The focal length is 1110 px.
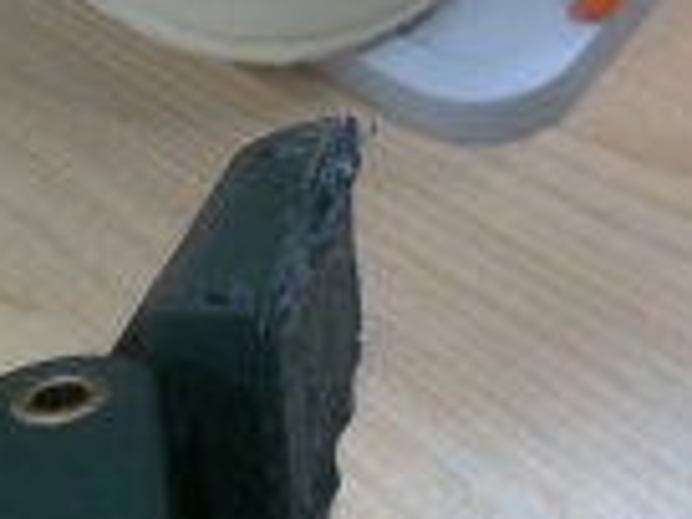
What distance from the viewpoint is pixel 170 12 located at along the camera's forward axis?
19.4 cm

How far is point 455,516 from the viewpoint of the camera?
0.17m

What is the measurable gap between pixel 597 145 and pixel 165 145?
0.08 metres

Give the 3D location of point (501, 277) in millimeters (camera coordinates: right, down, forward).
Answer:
(27, 3, 191)

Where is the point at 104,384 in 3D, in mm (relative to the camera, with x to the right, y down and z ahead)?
(-15, 8, 73)

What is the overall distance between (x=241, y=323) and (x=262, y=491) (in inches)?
0.48

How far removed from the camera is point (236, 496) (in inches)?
3.10

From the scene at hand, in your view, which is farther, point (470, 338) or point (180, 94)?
point (180, 94)

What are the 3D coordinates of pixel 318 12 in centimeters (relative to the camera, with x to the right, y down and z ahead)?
(-0.5, -4.4, 19.5)

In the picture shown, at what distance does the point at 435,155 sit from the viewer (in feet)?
0.68

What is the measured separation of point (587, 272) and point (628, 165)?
24mm

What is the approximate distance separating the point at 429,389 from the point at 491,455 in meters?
0.01

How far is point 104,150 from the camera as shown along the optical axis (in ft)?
0.74

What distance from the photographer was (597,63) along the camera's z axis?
0.21 m

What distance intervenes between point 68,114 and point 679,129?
0.12m

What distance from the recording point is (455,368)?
0.602 feet

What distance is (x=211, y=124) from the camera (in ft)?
0.73

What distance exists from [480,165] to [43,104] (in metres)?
0.09

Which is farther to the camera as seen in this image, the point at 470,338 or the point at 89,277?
the point at 89,277

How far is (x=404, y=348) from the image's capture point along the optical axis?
7.39 inches
